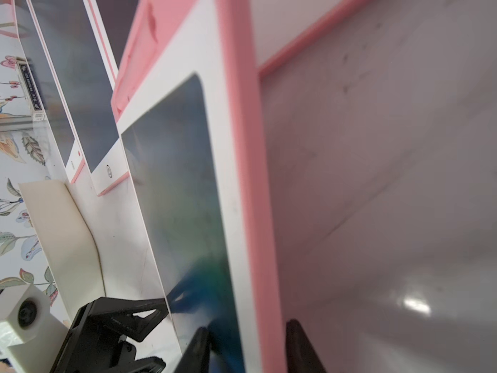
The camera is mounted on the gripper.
Distance from the claw tips to the tablet at [185, 102] is estimated at 85 millimetres.
